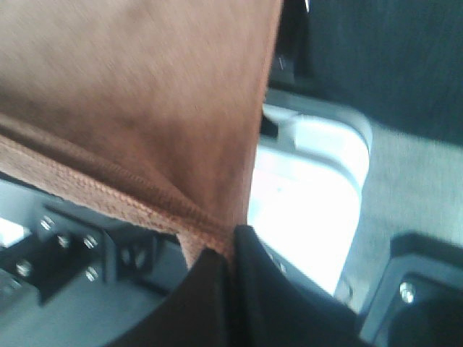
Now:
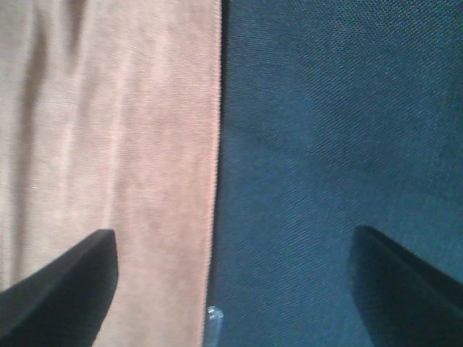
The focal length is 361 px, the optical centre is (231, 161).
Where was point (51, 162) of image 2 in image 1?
out of view
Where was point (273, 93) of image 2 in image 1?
out of view
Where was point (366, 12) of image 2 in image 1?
out of view
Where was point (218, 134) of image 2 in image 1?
out of view
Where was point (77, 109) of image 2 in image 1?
out of view
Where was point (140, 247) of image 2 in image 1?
out of view
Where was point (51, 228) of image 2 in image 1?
out of view
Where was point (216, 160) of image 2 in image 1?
out of view
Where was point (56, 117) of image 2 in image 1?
out of view
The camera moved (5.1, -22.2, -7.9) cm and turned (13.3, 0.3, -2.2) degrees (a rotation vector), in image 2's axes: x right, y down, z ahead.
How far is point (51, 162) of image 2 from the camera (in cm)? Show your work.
In image 1: out of view, so can't triangulate
Estimated depth ≈ 32.4 cm
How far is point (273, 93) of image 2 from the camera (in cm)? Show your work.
In image 1: out of view, so can't triangulate
Estimated depth ≈ 24.1 cm
